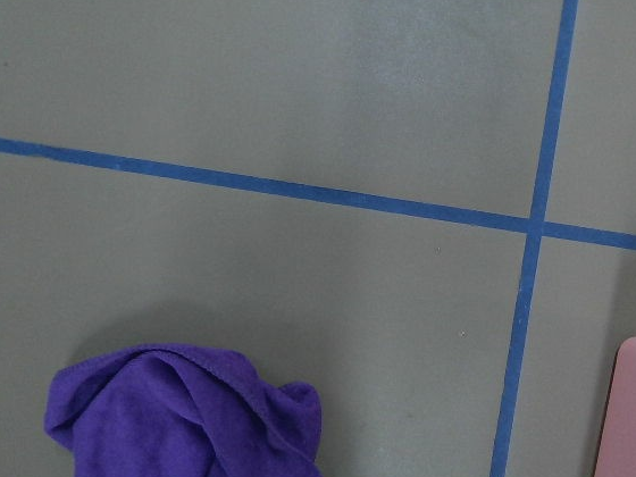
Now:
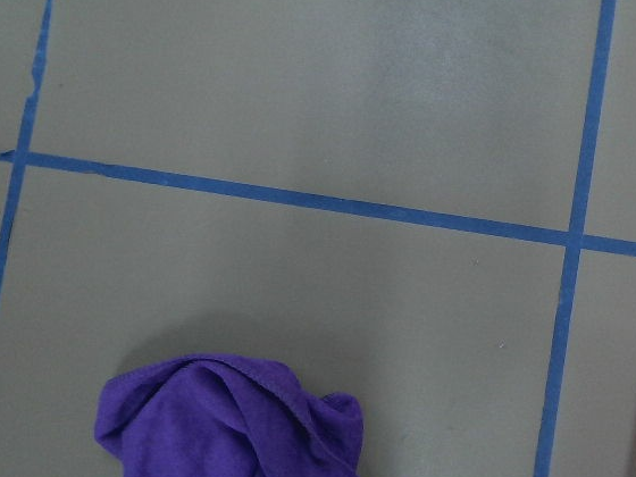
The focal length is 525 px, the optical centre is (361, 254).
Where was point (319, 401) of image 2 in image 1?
[277, 391]
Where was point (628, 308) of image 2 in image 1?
[588, 296]
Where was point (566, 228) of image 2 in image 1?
[527, 215]
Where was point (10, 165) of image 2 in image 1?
out of view
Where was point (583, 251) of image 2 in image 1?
[543, 238]
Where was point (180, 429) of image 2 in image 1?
[133, 421]
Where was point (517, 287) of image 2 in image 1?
[477, 275]
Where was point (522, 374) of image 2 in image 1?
[482, 362]
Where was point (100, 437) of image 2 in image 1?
[50, 430]
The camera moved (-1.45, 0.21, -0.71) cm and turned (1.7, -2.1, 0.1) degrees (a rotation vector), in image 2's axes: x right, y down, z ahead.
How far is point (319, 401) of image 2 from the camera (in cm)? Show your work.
In image 1: (277, 391)
Lens distortion: small
With the camera's turn undone = (277, 391) rotated by (-1.7, 2.1, -0.1) degrees = (296, 407)
Disparity in x = 296 − 319 = -23 px
Pixels from centre = 296 − 361 = -65 px
Depth = (focal length × move right − pixels from centre × move ahead) ÷ disparity = (525 × (-1.45) − (-65) × (-0.71)) ÷ (-23) = (-761.25 − 46.15) ÷ (-23) = -807.4 ÷ (-23) = 35.1 cm
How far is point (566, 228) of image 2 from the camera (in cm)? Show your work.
In image 1: (527, 215)
Lens distortion: small
With the camera's turn undone = (527, 215) rotated by (-1.7, 2.1, -0.1) degrees = (548, 230)
Disparity in x = 548 − 566 = -18 px
Pixels from centre = 548 − 361 = 187 px
Depth = (focal length × move right − pixels from centre × move ahead) ÷ disparity = (525 × (-1.45) − 187 × (-0.71)) ÷ (-18) = (-761.25 − (-132.77)) ÷ (-18) = -628.48 ÷ (-18) = 34.9 cm
